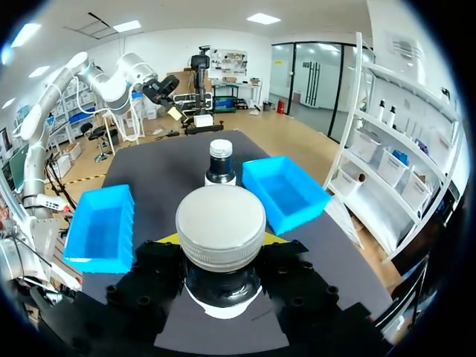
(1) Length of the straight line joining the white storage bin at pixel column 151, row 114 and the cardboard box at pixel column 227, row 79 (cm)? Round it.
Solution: Around 226 cm, point to point.
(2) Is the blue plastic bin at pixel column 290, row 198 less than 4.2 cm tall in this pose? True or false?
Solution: False
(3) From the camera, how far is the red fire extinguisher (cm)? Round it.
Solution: 401 cm, roughly.
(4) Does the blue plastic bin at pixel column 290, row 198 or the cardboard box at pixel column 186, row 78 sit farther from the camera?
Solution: The cardboard box.
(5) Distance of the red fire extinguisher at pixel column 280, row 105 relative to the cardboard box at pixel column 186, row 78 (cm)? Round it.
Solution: It comes to 266 cm.
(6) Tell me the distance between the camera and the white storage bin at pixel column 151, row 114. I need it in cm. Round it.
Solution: That's 342 cm.
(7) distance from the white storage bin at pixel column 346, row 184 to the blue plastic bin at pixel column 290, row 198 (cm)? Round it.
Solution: Best guess: 124 cm.
